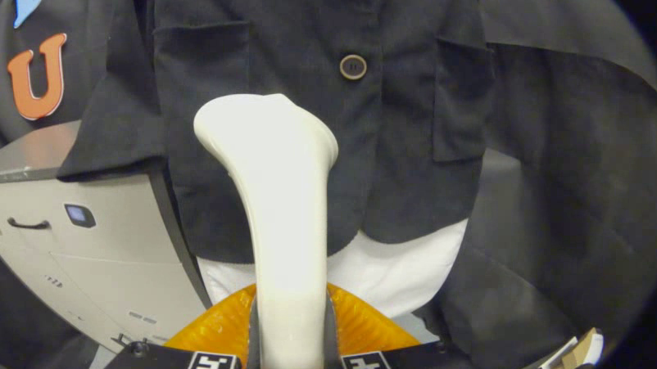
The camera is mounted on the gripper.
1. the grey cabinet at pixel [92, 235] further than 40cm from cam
Nope.
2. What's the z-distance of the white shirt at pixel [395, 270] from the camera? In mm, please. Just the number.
307
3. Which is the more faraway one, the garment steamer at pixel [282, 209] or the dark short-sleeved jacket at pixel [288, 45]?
dark short-sleeved jacket
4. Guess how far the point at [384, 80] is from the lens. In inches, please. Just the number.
8
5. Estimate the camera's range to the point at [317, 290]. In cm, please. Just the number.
11
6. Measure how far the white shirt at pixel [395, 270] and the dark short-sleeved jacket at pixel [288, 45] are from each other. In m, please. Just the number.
0.30
